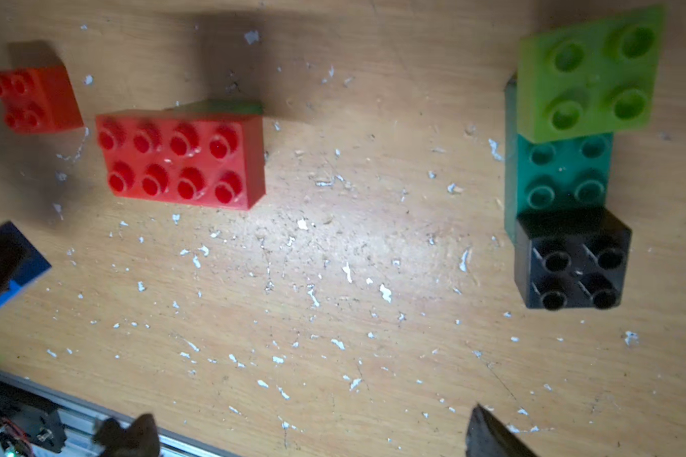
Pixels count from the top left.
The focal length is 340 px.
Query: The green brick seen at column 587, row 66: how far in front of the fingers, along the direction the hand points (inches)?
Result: 2.0 inches
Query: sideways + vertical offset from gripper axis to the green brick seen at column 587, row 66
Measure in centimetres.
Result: Right by 8.4 centimetres / up by 8.5 centimetres
